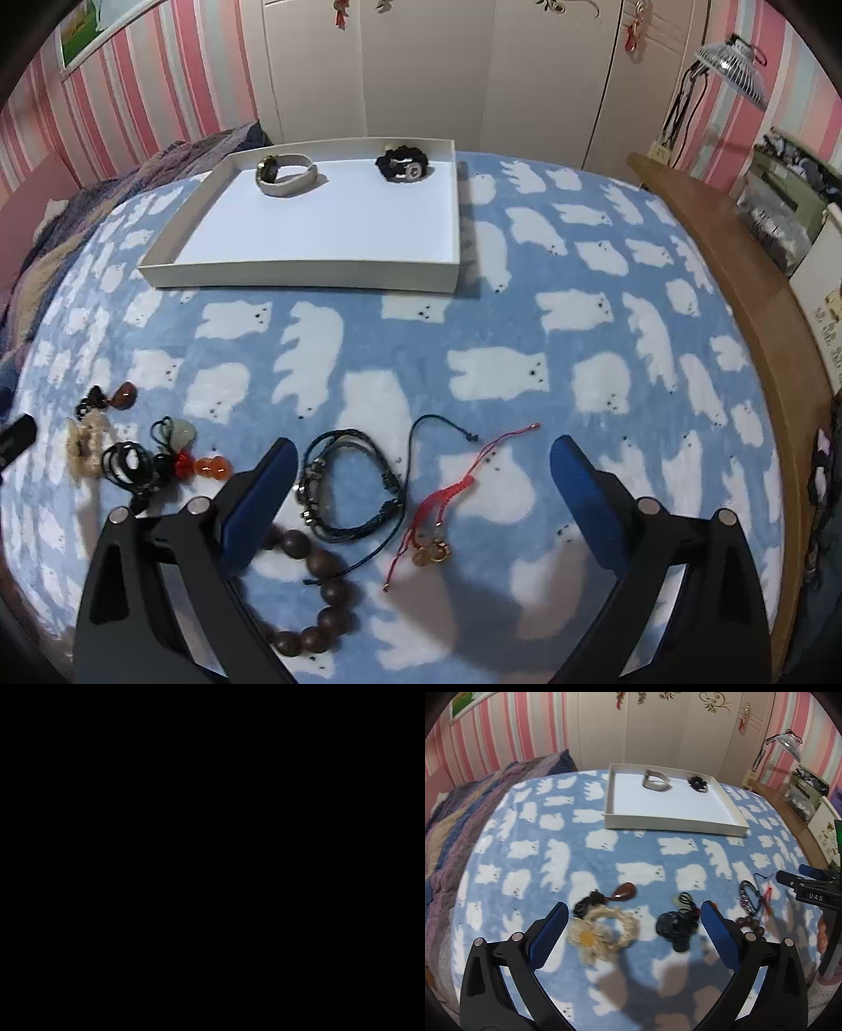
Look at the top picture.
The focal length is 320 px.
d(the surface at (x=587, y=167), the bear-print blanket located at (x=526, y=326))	113.9 cm
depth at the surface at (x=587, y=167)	98.8 cm
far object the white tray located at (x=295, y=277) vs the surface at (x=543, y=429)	the white tray located at (x=295, y=277)
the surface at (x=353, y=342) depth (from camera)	23.6 cm
